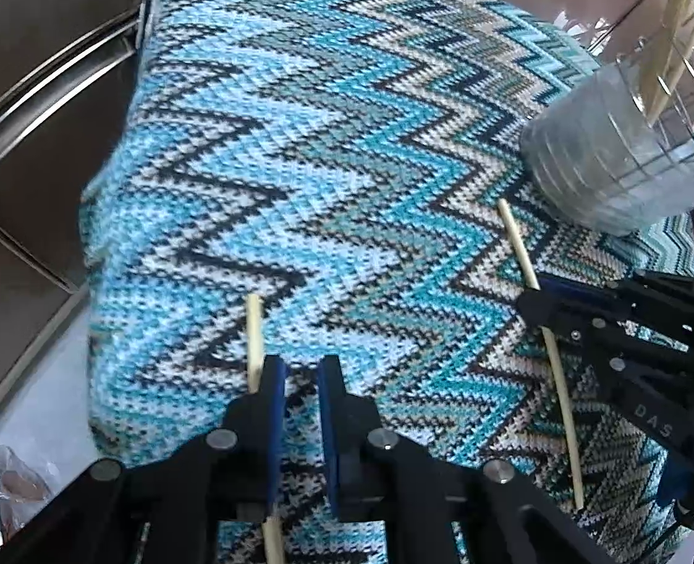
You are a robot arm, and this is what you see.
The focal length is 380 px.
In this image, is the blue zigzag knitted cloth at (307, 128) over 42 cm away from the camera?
No
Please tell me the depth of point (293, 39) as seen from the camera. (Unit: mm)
Its depth is about 185 mm.
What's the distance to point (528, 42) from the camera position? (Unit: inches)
It's about 10.9 in away.
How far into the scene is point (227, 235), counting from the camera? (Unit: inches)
Close to 5.7 in.
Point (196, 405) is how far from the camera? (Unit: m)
Roughly 0.125 m from the viewpoint.
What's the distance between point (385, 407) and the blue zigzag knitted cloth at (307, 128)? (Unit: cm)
It comes to 13.1 cm.
